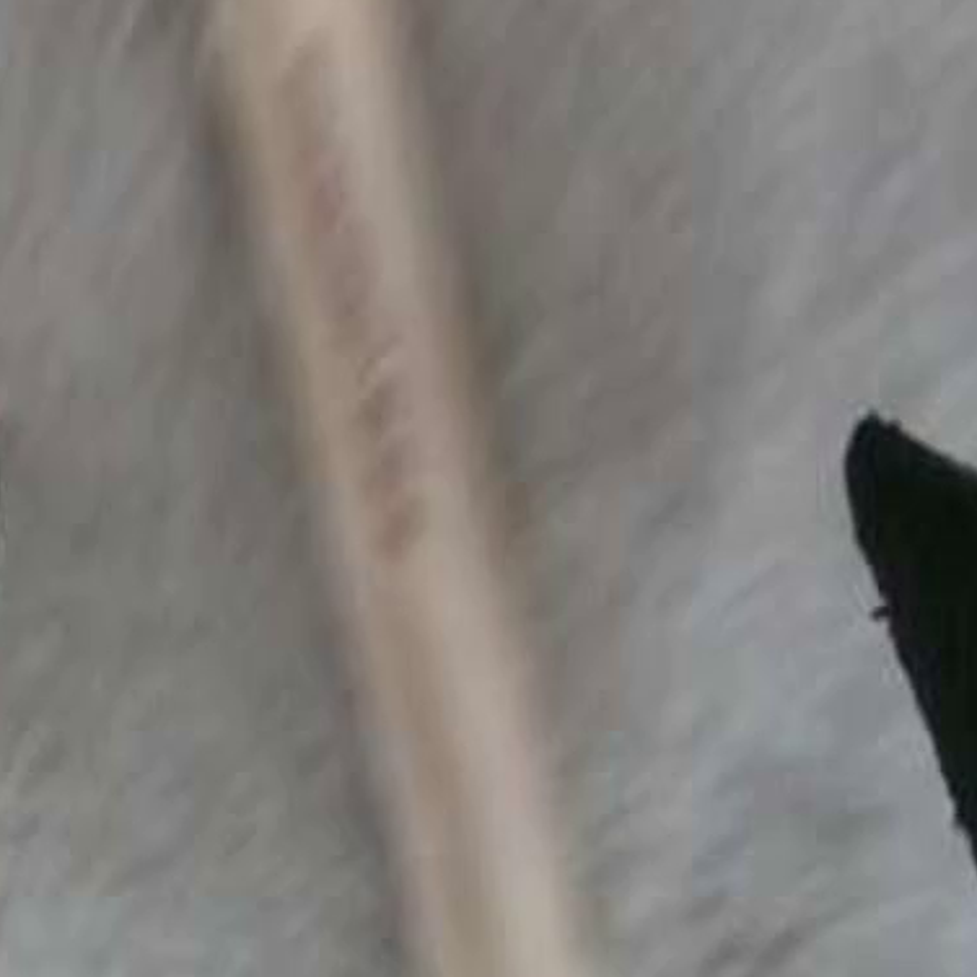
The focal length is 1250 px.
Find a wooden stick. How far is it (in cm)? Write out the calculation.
Position in the image: (358, 400)
Endpoints: (305, 460), (477, 423)
Apparent size = sqrt((477 - 305)^2 + (460 - 423)^2) = 176 px
Real size: about 1.8 cm
Depth = focal length * real size / apparent size = 1250 * 1.8 / 176 = 12.8 cm
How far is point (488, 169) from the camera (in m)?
0.127
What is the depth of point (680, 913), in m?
0.148
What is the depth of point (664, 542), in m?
0.138
